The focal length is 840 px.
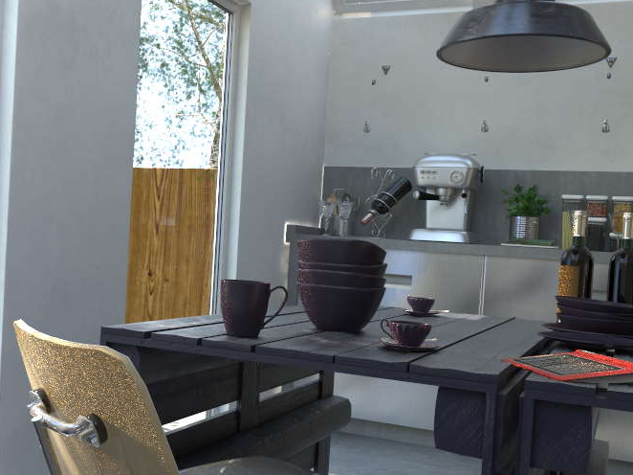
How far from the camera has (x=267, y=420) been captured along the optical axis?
249cm

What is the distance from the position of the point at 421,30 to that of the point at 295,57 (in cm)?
82

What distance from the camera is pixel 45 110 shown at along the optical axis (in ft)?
8.50

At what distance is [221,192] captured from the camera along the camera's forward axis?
13.1ft

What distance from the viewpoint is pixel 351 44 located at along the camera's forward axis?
5099 millimetres

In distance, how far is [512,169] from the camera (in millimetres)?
4771

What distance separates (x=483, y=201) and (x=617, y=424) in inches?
54.4

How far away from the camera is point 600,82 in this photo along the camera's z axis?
15.2ft

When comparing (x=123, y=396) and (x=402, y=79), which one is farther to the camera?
(x=402, y=79)

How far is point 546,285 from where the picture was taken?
4165 millimetres

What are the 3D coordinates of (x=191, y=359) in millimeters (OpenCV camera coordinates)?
(-281, 272, 1840)

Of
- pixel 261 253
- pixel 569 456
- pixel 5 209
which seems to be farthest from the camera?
pixel 261 253

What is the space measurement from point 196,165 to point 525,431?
2592 mm

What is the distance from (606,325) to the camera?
2161 millimetres

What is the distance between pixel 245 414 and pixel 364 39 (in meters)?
3.25

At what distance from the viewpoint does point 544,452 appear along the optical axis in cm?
137

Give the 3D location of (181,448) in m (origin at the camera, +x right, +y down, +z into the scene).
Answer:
(-0.33, 0.51, 1.98)

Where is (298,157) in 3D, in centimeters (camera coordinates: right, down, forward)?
(-10, -45, 473)

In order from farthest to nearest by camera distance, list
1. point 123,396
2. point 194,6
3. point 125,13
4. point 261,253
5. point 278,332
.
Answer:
point 261,253 > point 194,6 > point 125,13 > point 278,332 > point 123,396

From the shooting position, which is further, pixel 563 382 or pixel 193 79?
pixel 193 79

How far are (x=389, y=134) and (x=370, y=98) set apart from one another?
9.8 inches

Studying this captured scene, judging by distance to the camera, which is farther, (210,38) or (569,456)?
(210,38)

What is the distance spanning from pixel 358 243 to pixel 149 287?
1.72 m
